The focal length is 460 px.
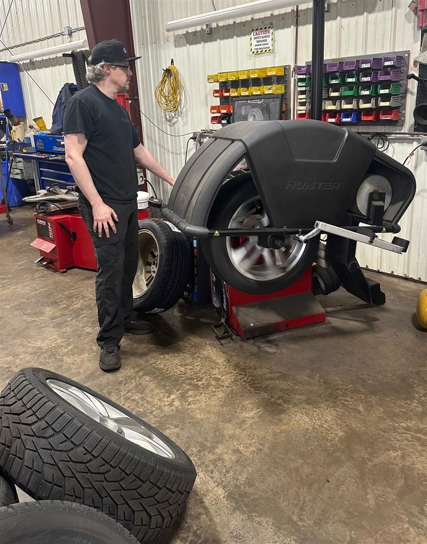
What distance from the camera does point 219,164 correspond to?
215 centimetres

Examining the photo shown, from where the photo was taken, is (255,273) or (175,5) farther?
(175,5)

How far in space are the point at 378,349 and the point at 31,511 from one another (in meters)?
2.13

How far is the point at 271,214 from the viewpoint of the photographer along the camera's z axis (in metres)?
2.25

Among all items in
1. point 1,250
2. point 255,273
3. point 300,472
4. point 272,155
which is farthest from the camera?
point 1,250

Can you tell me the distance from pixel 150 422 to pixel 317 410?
0.77 metres

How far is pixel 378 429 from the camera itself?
201cm

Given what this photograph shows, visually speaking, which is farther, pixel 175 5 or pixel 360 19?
pixel 175 5

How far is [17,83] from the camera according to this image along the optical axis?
7.99 m

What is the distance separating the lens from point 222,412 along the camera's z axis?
85.0 inches

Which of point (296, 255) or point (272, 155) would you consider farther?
point (296, 255)

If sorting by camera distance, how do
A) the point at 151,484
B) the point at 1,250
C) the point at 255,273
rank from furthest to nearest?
the point at 1,250 > the point at 255,273 > the point at 151,484

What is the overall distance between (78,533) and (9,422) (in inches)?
16.5

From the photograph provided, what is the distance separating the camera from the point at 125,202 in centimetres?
249

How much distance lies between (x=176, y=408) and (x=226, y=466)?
17.3 inches

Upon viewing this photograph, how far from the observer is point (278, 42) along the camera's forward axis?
4070mm

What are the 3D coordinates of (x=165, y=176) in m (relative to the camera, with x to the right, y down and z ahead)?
(-0.29, -0.58, 2.82)

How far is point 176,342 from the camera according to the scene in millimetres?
2832

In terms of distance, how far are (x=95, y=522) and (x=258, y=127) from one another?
171cm

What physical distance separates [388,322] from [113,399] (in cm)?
179

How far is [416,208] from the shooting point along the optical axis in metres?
3.50

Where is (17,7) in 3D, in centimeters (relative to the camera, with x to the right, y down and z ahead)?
(-318, -428, 752)

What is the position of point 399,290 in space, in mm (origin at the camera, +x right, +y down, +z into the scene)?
(1397, 142, 3482)
